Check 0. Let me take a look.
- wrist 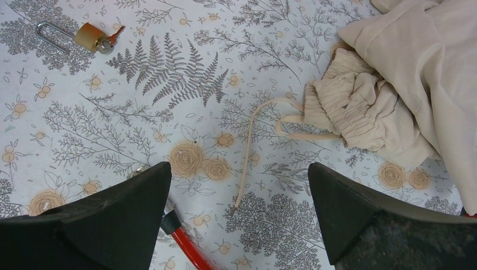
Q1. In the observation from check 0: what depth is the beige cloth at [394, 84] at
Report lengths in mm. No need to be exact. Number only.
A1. 270

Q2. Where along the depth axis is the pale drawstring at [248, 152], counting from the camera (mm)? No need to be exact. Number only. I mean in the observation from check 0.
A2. 310

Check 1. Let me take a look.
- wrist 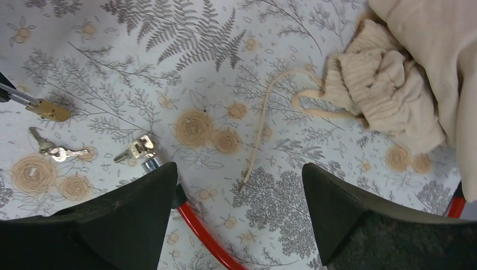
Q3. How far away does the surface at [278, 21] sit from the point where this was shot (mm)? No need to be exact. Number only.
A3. 296

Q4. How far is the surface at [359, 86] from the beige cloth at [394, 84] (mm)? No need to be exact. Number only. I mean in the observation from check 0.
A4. 37

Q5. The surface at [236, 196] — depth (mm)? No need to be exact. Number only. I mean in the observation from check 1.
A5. 294

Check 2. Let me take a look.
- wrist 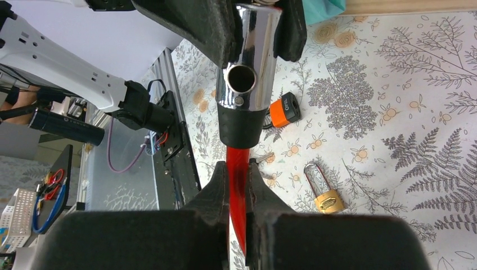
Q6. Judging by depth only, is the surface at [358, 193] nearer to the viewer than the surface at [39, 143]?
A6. yes

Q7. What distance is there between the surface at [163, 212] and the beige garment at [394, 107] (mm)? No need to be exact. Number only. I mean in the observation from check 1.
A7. 251

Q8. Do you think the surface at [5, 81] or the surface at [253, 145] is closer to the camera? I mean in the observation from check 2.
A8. surface at [253, 145]

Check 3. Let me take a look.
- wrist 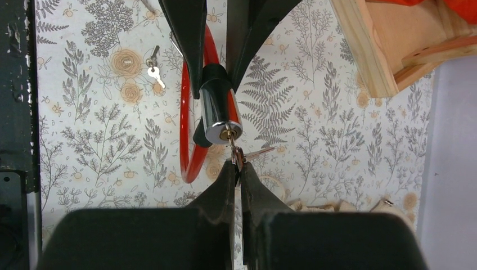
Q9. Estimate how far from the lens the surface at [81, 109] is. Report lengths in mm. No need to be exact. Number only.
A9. 335

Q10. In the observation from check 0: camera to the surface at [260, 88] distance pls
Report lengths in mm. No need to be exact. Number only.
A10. 330

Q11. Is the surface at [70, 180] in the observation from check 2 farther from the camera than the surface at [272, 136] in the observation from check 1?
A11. yes

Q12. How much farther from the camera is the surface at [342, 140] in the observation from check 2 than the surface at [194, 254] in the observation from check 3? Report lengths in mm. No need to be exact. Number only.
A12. 286

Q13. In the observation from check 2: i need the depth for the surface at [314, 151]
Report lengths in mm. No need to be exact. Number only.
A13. 341

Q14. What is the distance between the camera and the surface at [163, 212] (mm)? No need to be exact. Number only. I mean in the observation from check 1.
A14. 125

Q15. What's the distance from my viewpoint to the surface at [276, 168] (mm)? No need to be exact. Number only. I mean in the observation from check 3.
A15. 426

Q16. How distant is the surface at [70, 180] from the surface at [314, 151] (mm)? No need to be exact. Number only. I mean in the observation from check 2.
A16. 1151

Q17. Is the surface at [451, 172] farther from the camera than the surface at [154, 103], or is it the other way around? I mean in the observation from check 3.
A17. surface at [451, 172]

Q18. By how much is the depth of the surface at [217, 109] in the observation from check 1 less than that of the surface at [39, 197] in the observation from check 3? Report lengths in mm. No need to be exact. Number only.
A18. 47

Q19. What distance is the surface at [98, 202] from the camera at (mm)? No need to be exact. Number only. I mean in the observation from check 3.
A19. 353

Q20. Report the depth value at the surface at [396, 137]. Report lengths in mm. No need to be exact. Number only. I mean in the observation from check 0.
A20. 271

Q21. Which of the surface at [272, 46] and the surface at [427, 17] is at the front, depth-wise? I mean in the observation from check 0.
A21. surface at [427, 17]

